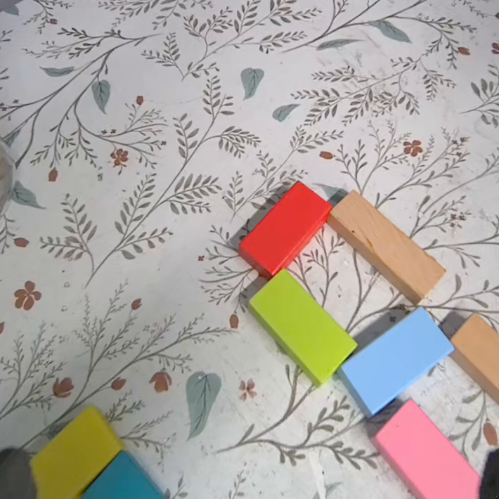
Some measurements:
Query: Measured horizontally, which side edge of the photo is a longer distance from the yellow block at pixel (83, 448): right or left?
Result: Right.
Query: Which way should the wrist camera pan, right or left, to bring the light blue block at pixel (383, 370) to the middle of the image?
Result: Right.
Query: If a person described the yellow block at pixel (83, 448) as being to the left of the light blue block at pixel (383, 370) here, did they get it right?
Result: Yes.
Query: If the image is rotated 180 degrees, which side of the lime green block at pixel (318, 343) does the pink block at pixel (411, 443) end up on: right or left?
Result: Left.
